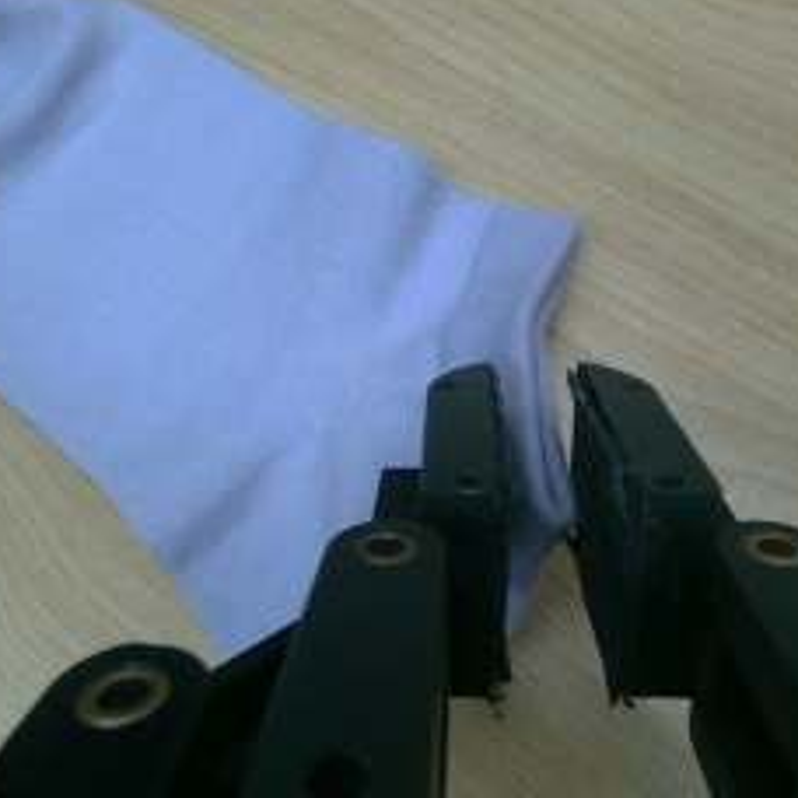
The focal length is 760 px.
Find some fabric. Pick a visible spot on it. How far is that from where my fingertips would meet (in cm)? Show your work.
Where the fingertips would meet: at (527, 421), depth ≈ 11.2 cm
Fabric: at (197, 264), depth ≈ 14.1 cm
Ahead = object depth − fingertip depth = 14.1 − 11.2 = 2.9 cm
Right of the fingertips ≈ -5.9 cm
Down from the fingertips ≈ -2.7 cm
Total distance = √(ahead² + right² + down²) = √(2.9² + (-5.9)² + (-2.7)²) = 7.1 cm
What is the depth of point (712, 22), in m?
0.159
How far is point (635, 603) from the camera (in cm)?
7.5
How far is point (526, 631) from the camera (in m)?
0.113
